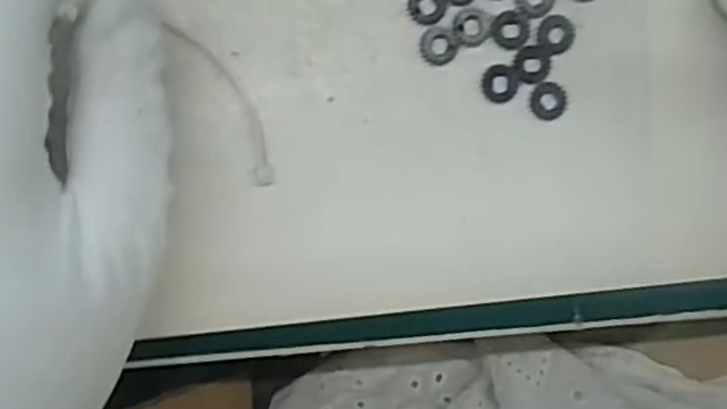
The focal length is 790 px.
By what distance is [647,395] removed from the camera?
35.6 cm

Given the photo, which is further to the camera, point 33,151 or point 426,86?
point 426,86

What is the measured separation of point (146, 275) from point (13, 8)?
68 mm

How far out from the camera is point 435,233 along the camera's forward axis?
225mm

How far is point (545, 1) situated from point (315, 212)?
0.09m

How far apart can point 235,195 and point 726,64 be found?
142 millimetres

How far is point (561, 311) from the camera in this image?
22.9 centimetres

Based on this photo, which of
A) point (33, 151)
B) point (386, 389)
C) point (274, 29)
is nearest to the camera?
point (33, 151)

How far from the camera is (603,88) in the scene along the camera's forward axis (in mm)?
225

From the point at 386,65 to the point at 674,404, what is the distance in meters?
0.22

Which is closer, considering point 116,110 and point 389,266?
point 116,110

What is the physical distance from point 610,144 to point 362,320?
86 mm

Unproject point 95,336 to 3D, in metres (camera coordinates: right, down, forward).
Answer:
(-0.064, 0.031, 0.187)

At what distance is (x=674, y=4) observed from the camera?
0.736ft

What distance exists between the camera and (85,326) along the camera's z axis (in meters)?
0.18

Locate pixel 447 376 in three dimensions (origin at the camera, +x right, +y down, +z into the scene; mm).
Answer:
(40, 83, 385)

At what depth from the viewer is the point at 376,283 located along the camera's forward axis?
22.5cm

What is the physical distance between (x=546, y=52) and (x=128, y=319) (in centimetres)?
13.2

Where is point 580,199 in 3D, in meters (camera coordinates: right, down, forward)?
(0.061, -0.001, 0.227)

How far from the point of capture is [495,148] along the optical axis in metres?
0.22

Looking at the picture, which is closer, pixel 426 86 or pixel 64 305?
pixel 64 305

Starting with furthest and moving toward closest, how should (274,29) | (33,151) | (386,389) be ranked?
(386,389), (274,29), (33,151)

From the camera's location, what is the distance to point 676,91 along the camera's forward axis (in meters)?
0.23
